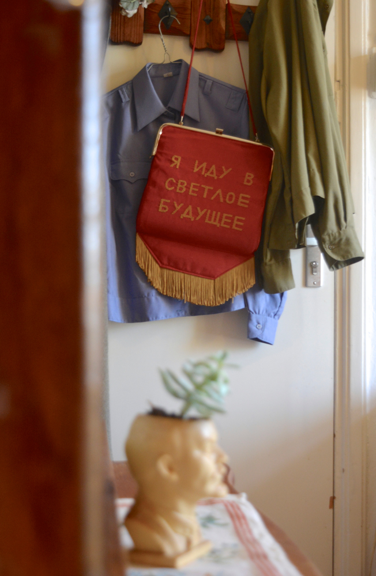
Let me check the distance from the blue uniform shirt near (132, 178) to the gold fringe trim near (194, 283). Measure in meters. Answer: 0.33
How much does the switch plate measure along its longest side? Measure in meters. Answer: 0.18
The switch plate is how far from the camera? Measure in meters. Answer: 1.97
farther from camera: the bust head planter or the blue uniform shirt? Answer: blue uniform shirt
